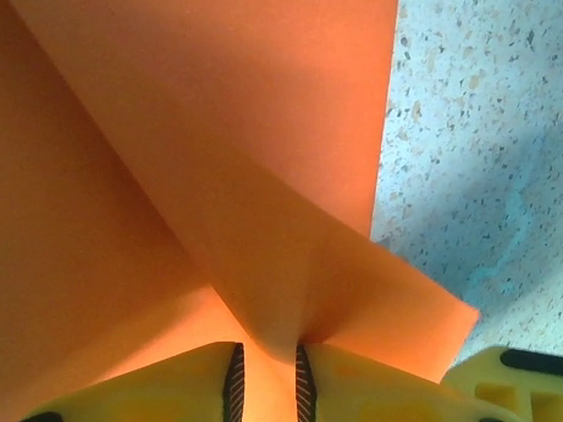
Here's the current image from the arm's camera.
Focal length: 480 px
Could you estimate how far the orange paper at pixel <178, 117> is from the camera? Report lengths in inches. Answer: 3.1
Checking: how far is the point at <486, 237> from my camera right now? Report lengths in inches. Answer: 6.8
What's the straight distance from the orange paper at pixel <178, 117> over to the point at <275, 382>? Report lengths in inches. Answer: 2.8
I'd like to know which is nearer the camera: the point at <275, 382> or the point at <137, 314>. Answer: point at <137, 314>
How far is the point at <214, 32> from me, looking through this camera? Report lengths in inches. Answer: 3.2
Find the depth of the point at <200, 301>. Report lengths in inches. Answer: 3.9
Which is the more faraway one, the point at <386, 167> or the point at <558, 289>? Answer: point at <558, 289>
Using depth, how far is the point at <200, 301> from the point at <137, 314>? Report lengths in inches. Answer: 0.5
